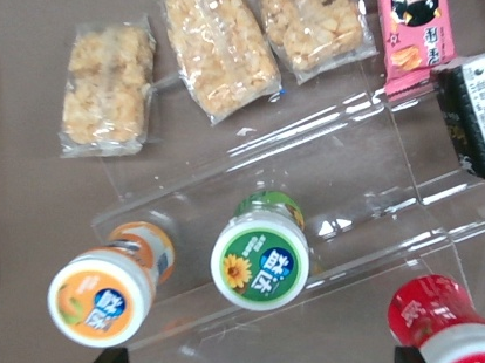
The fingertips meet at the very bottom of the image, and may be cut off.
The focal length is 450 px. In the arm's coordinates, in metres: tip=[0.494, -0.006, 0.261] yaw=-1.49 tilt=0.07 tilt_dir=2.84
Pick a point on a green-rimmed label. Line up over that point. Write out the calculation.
Green-rimmed label: pixel (259, 259)
Spot straight below the gripper: (282, 258)
Gap right in the picture ~ -0.013 m
Gap up in the picture ~ 0.000 m
Picture right, in the arm's axes = (cos(yaw), sin(yaw)) = (cos(-1.49), sin(-1.49)) = (0.081, -0.997)
Picture up, in the arm's axes = (-sin(yaw), cos(yaw)) = (0.997, 0.081)
Move = gap right * picture right + gap up * picture up = -0.013 * (0.081, -0.997) + 0.000 * (0.997, 0.081) = (-0.001, 0.013) m
New position = tip + move = (0.494, -0.006) + (-0.001, 0.013) = (0.493, 0.007) m
Distance to move = sqrt((-0.001)**2 + 0.013**2) = 0.013 m
Lined up to begin with (within 0.02 m)? 0.013 < 0.02, so yes
